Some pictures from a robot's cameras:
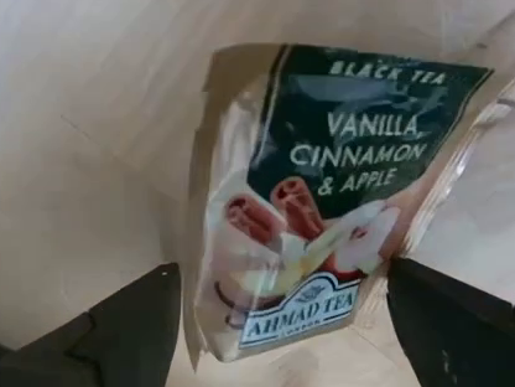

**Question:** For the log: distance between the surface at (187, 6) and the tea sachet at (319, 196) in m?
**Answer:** 0.041 m.

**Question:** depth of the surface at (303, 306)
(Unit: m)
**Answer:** 0.094 m.

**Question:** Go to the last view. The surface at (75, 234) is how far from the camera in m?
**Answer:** 0.087 m.

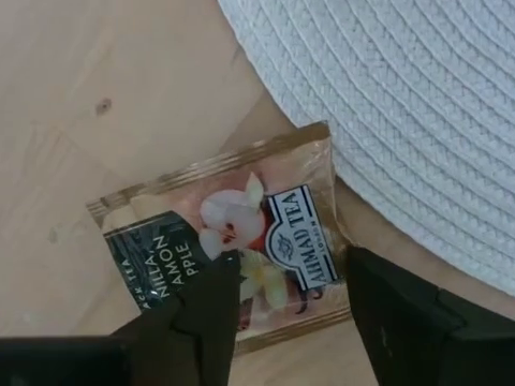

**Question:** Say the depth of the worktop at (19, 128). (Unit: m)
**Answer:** 0.110 m.

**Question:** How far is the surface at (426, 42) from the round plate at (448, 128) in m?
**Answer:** 0.027 m.

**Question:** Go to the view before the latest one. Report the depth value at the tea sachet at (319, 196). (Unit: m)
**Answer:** 0.077 m.

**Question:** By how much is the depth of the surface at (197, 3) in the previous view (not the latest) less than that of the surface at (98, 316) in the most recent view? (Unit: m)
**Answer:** 0.050 m.

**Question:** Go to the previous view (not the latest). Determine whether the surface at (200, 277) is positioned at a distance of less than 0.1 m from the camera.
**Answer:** Yes.

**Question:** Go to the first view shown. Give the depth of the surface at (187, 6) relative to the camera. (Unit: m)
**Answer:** 0.064 m.

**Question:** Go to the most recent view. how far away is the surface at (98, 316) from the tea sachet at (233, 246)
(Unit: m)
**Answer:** 0.053 m.

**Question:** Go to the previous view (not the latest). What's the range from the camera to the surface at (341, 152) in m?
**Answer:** 0.073 m.

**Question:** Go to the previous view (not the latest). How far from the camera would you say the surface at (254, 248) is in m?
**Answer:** 0.081 m.

